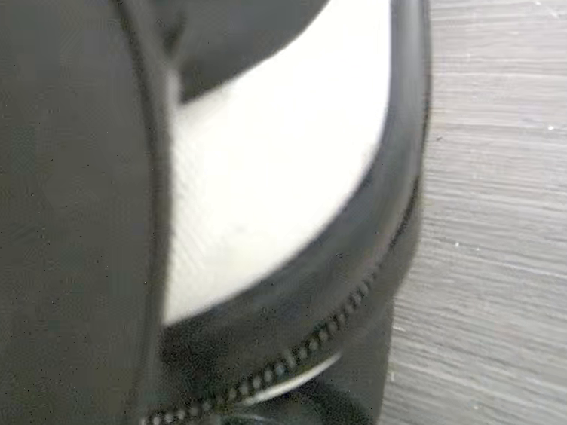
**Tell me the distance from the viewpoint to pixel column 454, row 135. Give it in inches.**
Approx. 10.1 in

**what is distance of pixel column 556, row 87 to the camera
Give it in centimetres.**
Approx. 26.7 cm

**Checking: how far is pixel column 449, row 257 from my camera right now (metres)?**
Approx. 0.218 m

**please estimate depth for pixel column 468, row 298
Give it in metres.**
Approx. 0.207 m

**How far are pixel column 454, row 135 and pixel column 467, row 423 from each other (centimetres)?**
Approx. 11.5 cm

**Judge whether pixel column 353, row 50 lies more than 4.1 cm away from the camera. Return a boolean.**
True

